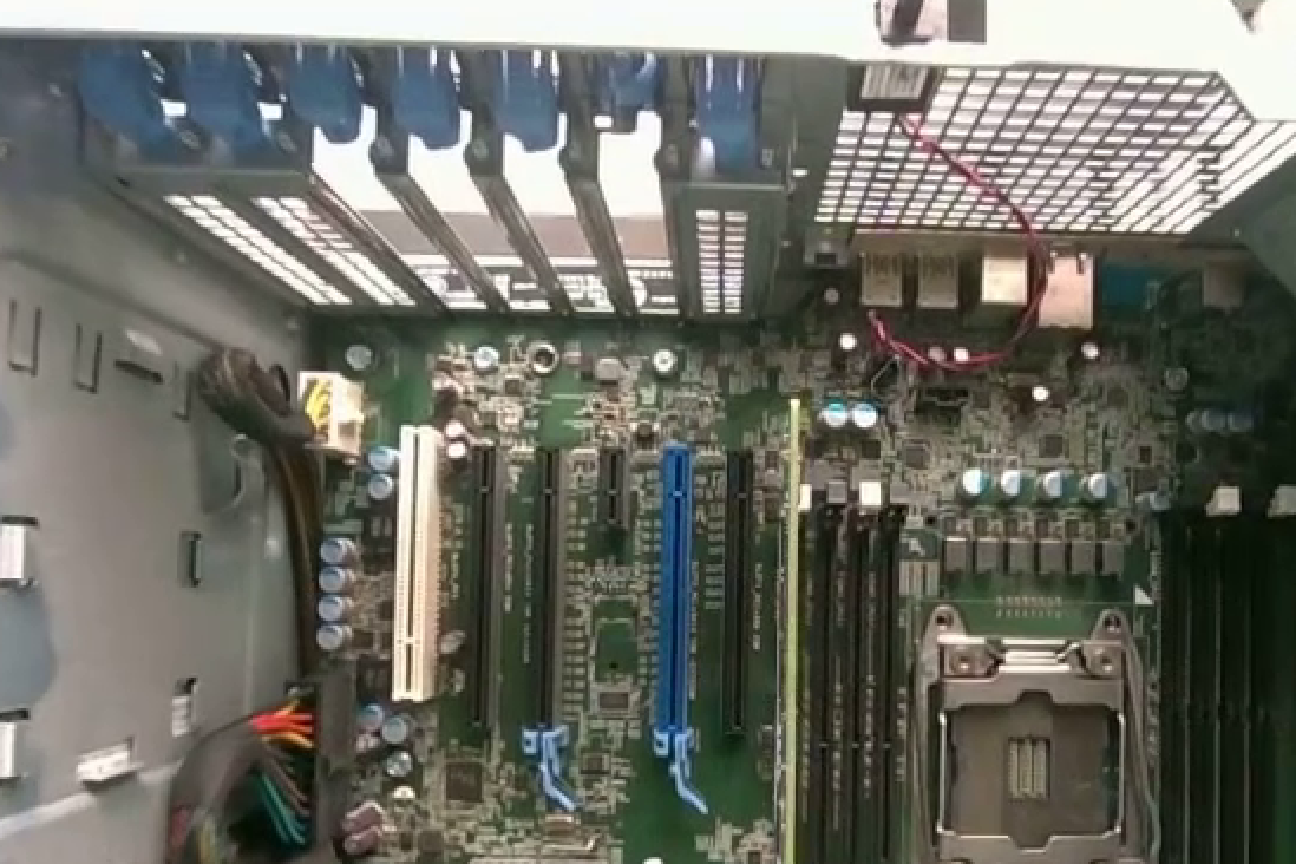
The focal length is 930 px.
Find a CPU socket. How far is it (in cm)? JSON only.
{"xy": [1030, 763], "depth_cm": 30.3}
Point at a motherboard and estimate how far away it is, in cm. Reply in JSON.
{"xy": [699, 610], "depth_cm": 30.5}
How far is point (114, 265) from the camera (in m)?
0.209
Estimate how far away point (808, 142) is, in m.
0.221
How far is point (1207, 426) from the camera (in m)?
0.304
